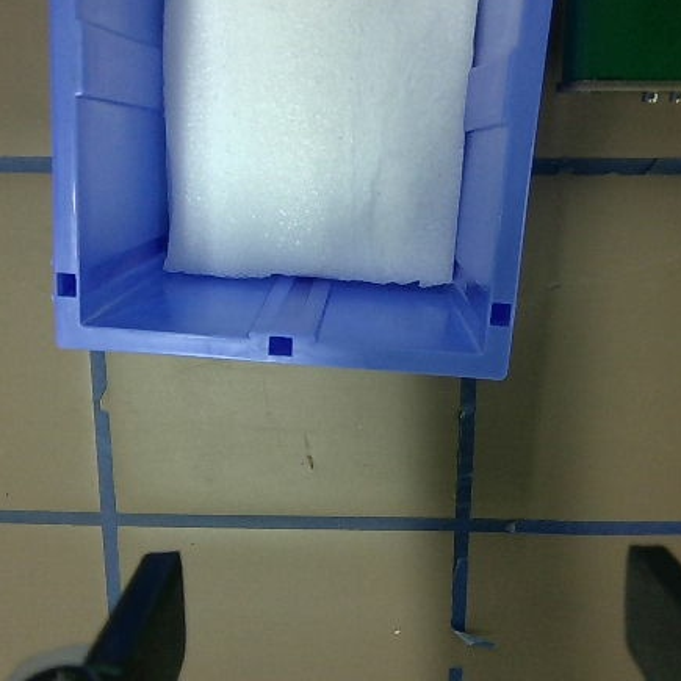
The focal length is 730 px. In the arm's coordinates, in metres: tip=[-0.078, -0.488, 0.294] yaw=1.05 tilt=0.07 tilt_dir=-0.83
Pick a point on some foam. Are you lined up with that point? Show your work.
Foam: pixel (318, 46)
Going straight down, the gripper lands at: (380, 372)
Gap right in the picture ≈ -0.028 m
Gap up in the picture ≈ 0.153 m
Picture right, in the arm's axes = (cos(yaw), sin(yaw)) = (cos(1.05), sin(1.05)) = (0.498, 0.867)
Picture up, in the arm's axes = (-sin(yaw), cos(yaw)) = (-0.867, 0.498)
Move = gap right * picture right + gap up * picture up = -0.028 * (0.498, 0.867) + 0.153 * (-0.867, 0.498) = (-0.147, 0.052) m
Goal = tip + move = (-0.078, -0.488) + (-0.147, 0.052) = (-0.225, -0.436) m
Length of the move = sqrt((-0.147)^2 + 0.052^2) = 0.156 m
Lined up (within 0.02 m)? 0.156 >= 0.02, so no
